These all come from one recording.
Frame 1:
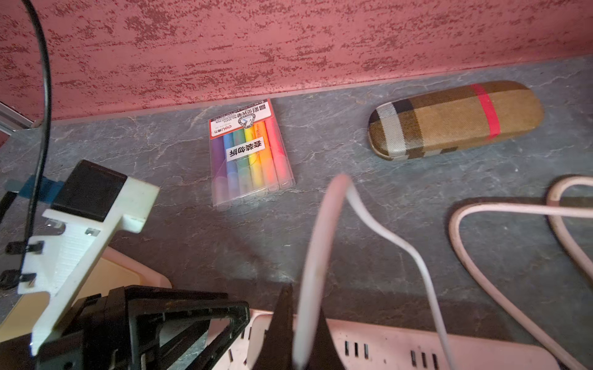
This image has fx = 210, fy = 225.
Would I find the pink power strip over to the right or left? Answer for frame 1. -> Right
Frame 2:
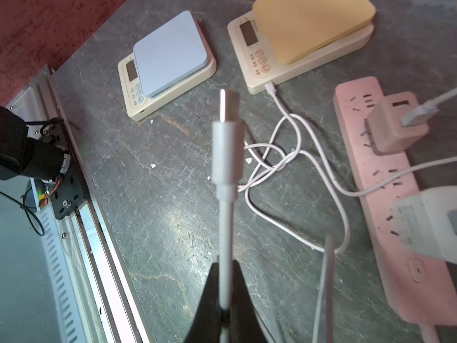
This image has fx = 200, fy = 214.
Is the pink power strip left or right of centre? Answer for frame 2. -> Right
